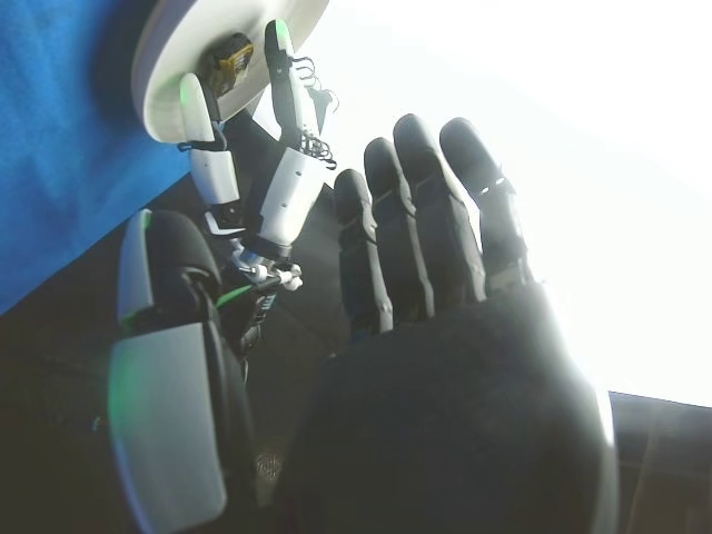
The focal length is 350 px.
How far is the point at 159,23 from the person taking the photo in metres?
0.192
